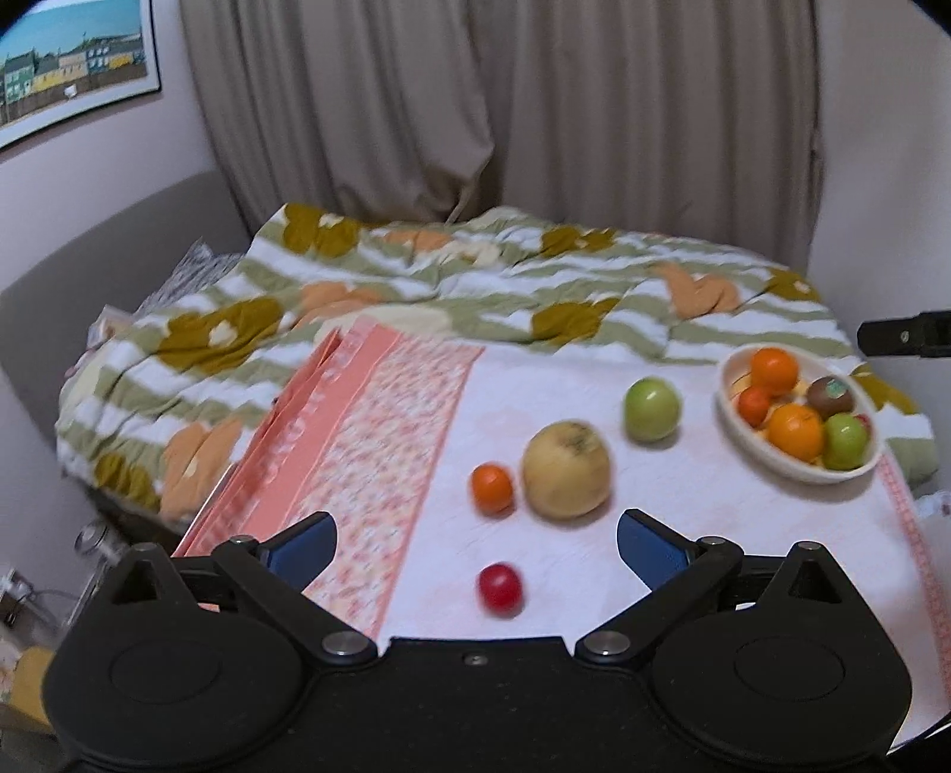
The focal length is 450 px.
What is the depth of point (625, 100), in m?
1.088
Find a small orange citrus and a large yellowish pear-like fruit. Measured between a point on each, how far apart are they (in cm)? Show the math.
Small orange citrus: pixel (492, 487), depth: about 32.6 cm
Large yellowish pear-like fruit: pixel (567, 470), depth: about 30.2 cm
Gap in the image plane: about 5.3 cm
Depth gap = 32.6 - 30.2 = 2.4 cm
Distance = sqrt(gap in the image plane^2 + depth gap^2) = sqrt(5.3^2 + 2.4^2) = 5.8 cm
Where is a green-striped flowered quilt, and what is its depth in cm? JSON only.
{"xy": [416, 286], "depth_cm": 103.3}
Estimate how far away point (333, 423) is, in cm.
43.7
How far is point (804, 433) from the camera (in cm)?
30.4
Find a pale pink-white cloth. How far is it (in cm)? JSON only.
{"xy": [712, 523], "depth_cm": 30.9}
